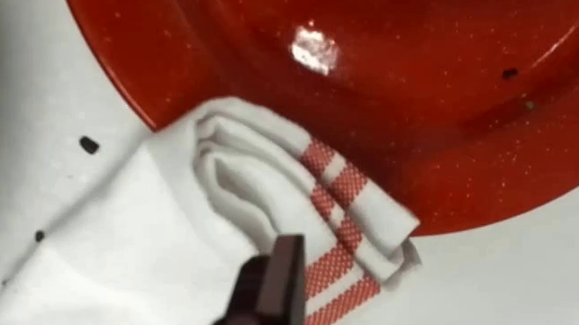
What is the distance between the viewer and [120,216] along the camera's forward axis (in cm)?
26.5

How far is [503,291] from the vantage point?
0.306m

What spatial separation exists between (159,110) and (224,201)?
0.137 ft

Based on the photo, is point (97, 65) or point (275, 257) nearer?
point (275, 257)

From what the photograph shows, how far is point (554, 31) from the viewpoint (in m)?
0.260

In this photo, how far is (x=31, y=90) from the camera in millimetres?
264

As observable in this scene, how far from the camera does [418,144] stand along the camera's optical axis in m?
0.269

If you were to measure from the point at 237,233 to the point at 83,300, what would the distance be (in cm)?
8.1

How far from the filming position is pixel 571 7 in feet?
0.843

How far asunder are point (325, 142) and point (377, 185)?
0.088 feet

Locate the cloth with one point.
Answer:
(142,248)

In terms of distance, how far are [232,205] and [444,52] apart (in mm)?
102

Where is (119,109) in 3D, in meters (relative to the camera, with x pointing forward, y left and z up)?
(0.268, 0.066, 0.021)

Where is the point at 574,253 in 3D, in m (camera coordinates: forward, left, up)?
(0.301, -0.136, -0.043)

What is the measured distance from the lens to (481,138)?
10.51 inches

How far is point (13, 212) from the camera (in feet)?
0.920

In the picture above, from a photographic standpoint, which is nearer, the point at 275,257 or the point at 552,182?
the point at 275,257
